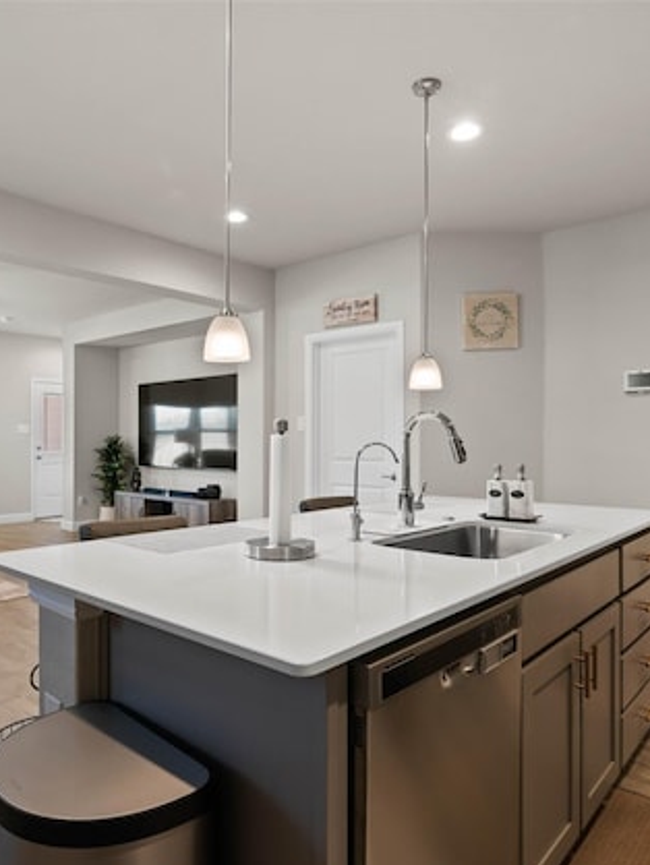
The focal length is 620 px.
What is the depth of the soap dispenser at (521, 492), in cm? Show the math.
Opposite edges: (519, 465), (523, 521)
Real span ~ 21.8 cm
Apparent span = sqrt((523 - 519)**2 + (521 - 465)**2) = 56 px
Distance = focal length * real span / apparent span = 620 * 21.8 / 56 = 241.4 cm
